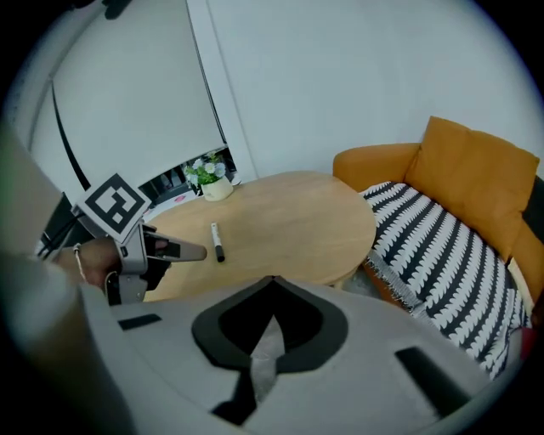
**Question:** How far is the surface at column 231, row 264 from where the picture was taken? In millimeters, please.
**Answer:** 250

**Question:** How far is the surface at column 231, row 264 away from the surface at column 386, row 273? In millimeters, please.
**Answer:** 398

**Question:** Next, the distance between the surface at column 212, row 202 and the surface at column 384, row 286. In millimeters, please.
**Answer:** 667

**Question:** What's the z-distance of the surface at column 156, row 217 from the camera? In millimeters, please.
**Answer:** 570

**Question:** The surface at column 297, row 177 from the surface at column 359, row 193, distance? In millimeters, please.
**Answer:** 249

